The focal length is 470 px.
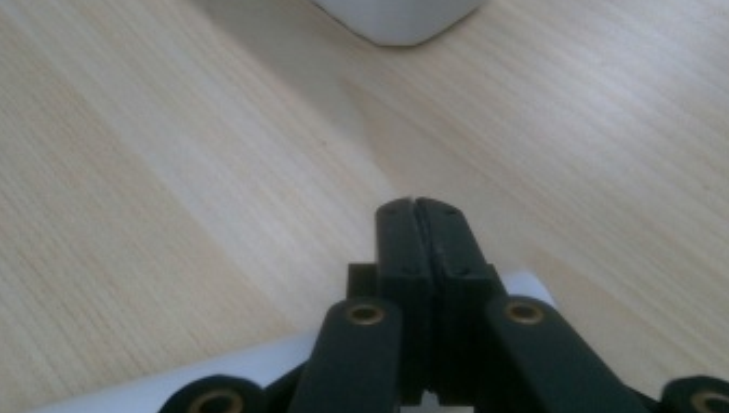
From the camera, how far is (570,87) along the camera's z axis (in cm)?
17.7

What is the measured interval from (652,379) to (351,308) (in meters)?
0.102

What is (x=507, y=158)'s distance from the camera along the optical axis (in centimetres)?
15.8

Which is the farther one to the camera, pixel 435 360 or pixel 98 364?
pixel 98 364

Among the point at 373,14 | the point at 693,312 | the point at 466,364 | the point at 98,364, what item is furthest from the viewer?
the point at 373,14

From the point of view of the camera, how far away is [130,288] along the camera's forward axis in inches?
4.99

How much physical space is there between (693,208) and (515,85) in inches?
2.89

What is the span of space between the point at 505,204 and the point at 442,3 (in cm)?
7.3

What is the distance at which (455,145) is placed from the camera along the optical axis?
0.159 m

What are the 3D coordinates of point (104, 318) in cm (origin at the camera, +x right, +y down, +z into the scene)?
(-6.7, 2.9, 12.2)

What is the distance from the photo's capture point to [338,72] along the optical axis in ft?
0.557

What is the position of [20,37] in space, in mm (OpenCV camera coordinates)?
(-120, -59, 165)

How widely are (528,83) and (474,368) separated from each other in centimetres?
13.2

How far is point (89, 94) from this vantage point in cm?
15.6

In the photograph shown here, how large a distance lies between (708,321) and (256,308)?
131mm

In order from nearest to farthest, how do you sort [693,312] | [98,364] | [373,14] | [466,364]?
1. [466,364]
2. [98,364]
3. [693,312]
4. [373,14]

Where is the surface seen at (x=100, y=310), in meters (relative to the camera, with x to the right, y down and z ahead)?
(-0.069, 0.027, 0.123)

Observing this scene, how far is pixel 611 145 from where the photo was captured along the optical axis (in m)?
0.165

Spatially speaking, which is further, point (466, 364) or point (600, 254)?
point (600, 254)

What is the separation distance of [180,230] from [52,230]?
0.114ft

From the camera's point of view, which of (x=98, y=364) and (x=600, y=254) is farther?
(x=600, y=254)

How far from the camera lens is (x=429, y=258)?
86mm

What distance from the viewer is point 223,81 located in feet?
0.536
